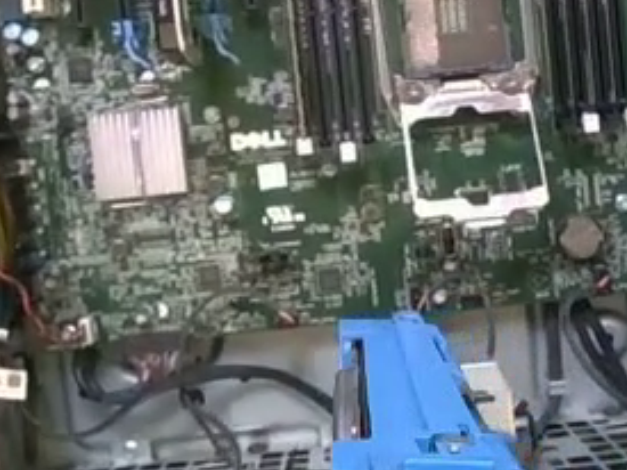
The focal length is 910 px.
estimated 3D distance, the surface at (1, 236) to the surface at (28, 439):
114 mm
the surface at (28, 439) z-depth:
445 mm
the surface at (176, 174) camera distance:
435 mm
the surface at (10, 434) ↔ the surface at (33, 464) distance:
31 mm
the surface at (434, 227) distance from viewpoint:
442 mm
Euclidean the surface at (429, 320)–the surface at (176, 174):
145 mm
